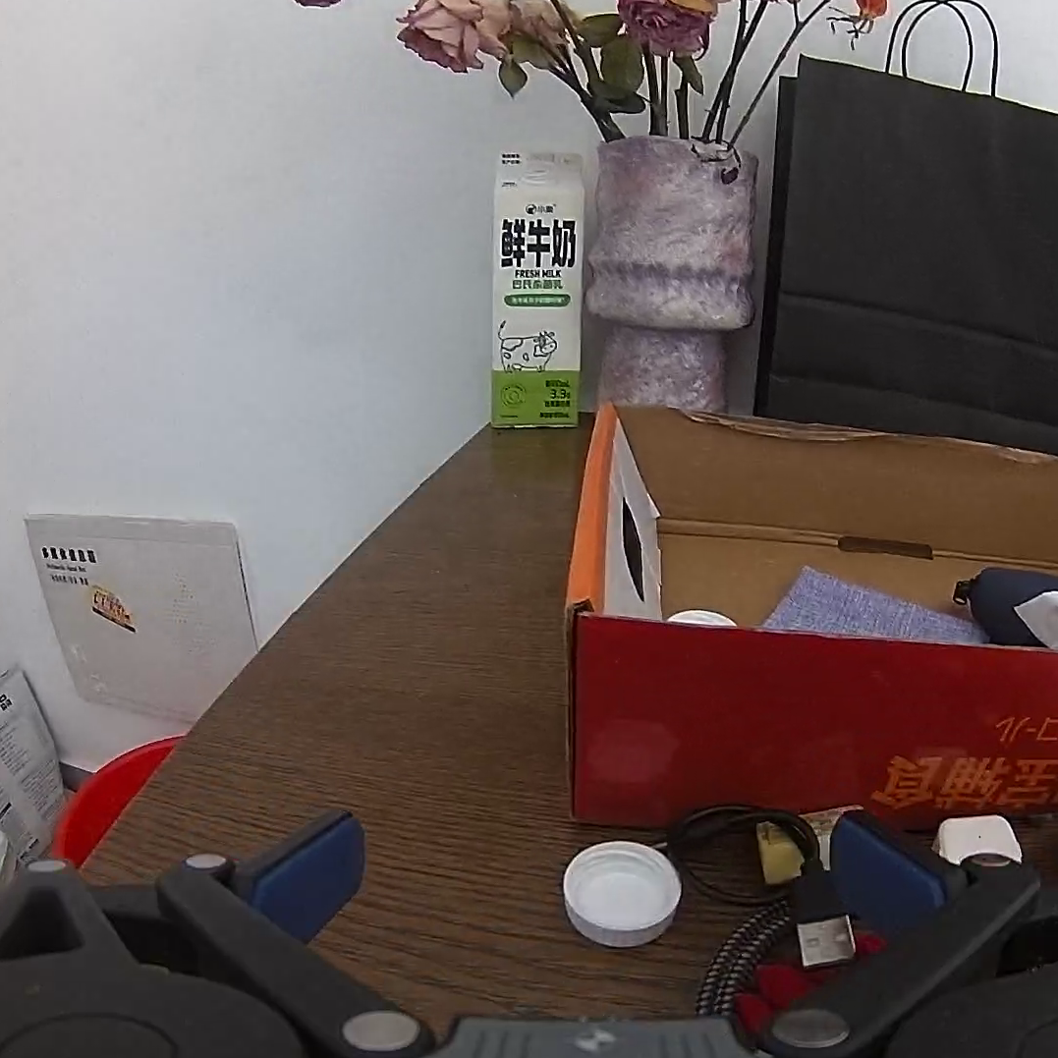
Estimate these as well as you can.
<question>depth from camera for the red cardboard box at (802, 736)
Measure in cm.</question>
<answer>18.4 centimetres.</answer>
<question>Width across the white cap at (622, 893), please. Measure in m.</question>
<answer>0.030 metres.</answer>
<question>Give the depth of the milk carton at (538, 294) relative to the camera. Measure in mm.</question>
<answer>531 millimetres.</answer>
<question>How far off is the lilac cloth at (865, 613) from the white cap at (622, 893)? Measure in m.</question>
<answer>0.195 metres.</answer>
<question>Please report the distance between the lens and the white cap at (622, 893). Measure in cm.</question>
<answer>17.7 centimetres.</answer>
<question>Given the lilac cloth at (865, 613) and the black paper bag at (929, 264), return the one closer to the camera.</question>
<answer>The lilac cloth.</answer>
